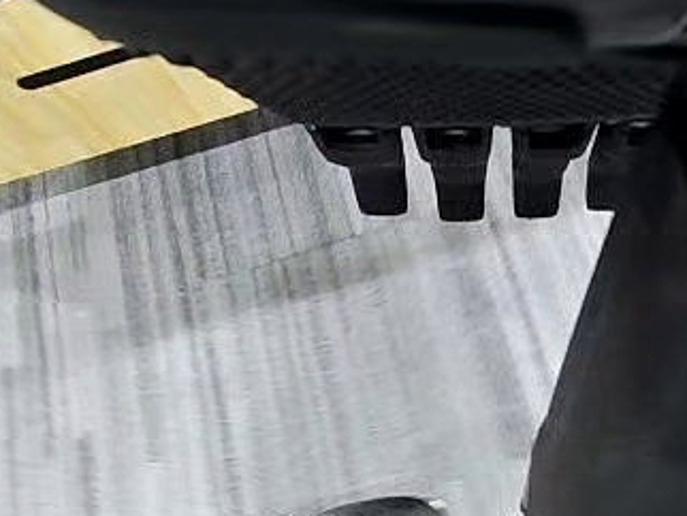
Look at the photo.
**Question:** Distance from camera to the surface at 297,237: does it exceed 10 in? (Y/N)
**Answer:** Y.

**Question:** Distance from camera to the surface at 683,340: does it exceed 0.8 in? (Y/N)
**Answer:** Y.

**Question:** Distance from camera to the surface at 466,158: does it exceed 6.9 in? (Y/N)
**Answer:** N.

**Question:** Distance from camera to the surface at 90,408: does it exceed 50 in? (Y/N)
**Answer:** N.

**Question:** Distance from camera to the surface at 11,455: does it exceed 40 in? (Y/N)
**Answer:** N.

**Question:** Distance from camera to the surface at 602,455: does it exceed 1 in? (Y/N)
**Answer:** Y.

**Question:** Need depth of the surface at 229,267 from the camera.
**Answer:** 29.1 in.

